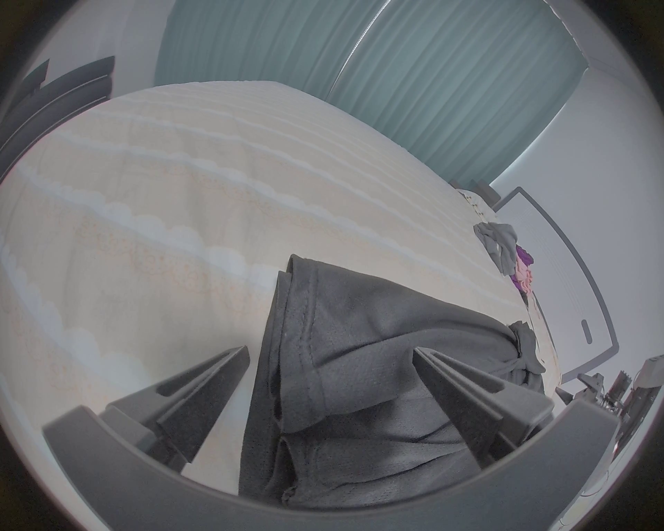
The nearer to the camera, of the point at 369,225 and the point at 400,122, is the point at 369,225.
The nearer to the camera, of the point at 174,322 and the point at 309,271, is the point at 174,322.
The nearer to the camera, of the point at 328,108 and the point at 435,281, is the point at 435,281.
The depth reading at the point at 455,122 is 100.8 cm.
